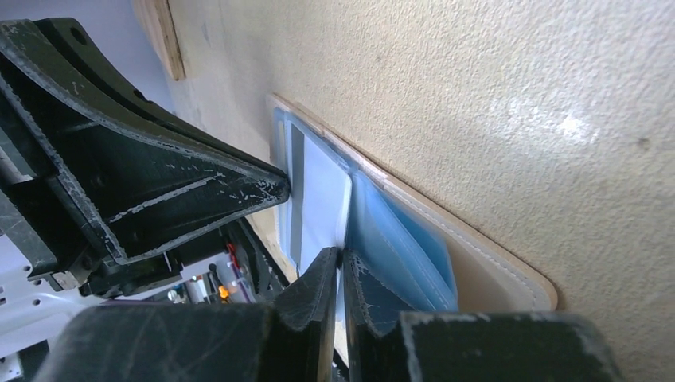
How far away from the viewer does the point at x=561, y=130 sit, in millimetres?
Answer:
65 mm.
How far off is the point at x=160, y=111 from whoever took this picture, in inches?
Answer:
6.3 in.
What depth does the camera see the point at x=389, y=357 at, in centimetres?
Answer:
3.9 cm.
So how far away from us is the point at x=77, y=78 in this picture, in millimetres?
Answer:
131 mm.
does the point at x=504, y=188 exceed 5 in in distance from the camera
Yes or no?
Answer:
No.
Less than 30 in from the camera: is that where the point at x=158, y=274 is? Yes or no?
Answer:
Yes.
